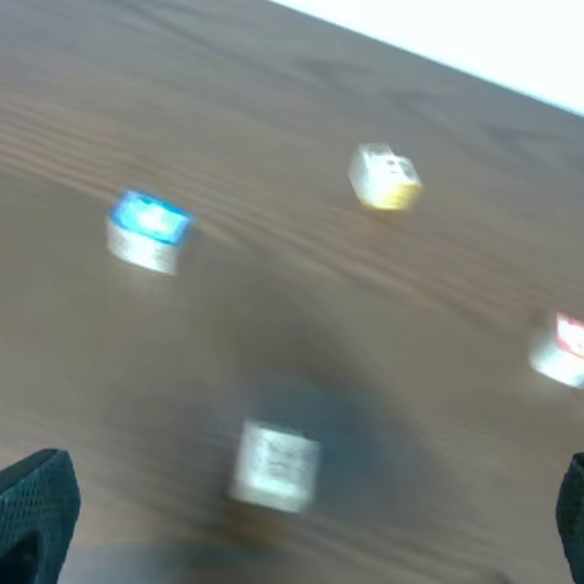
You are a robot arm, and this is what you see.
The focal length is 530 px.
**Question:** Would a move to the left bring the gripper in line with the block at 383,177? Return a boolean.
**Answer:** False

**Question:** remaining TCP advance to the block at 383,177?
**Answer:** 33.1 centimeters.

